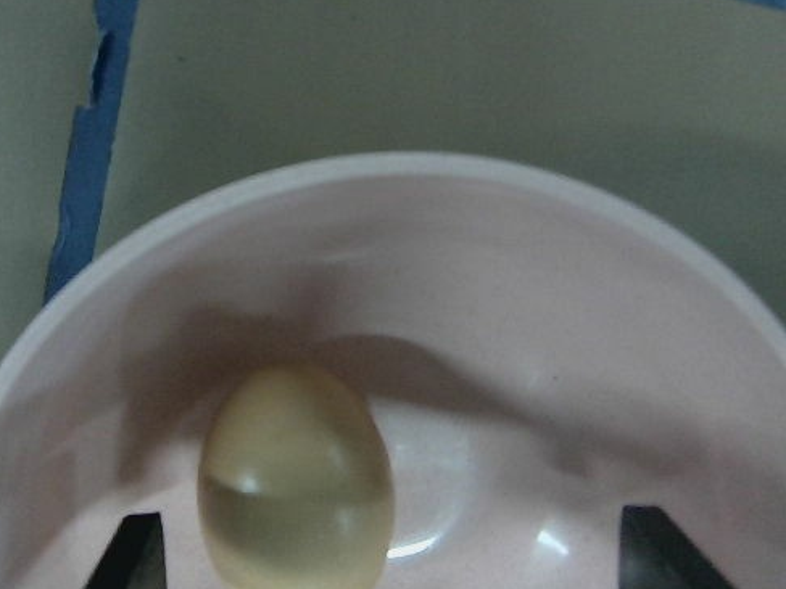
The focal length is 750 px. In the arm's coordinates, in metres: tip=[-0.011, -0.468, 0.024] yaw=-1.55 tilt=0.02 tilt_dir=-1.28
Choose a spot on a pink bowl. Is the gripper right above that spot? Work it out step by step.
Pink bowl: at (532, 293)
Going straight down, the gripper lands at: (386, 531)
Error right in the picture ~ 0.031 m
Error up in the picture ~ 0.050 m
Picture right, in the arm's axes = (cos(yaw), sin(yaw)) = (cos(-1.55), sin(-1.55)) = (0.021, -1.000)
Picture up, in the arm's axes = (-sin(yaw), cos(yaw)) = (1.000, 0.021)
Move = error right * picture right + error up * picture up = 0.031 * (0.021, -1.000) + 0.050 * (1.000, 0.021) = (0.051, -0.030) m
Goal = tip + move = (-0.011, -0.468) + (0.051, -0.030) = (0.040, -0.498) m
Length of the move = sqrt(0.051**2 + (-0.030)**2) = 0.059 m
Lined up (within 0.02 m)? 0.059 >= 0.02, so no
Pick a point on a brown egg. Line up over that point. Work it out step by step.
Brown egg: at (295, 518)
Going straight down, the gripper lands at: (386, 531)
Error right in the picture ~ -0.019 m
Error up in the picture ~ 0.008 m
Picture right, in the arm's axes = (cos(yaw), sin(yaw)) = (cos(-1.55), sin(-1.55)) = (0.021, -1.000)
Picture up, in the arm's axes = (-sin(yaw), cos(yaw)) = (1.000, 0.021)
Move = error right * picture right + error up * picture up = -0.019 * (0.021, -1.000) + 0.008 * (1.000, 0.021) = (0.008, 0.019) m
Goal = tip + move = (-0.011, -0.468) + (0.008, 0.019) = (-0.003, -0.449) m
Length of the move = sqrt(0.008**2 + 0.019**2) = 0.021 m
Lined up before moving (within 0.02 m)? 0.021 >= 0.02, so no
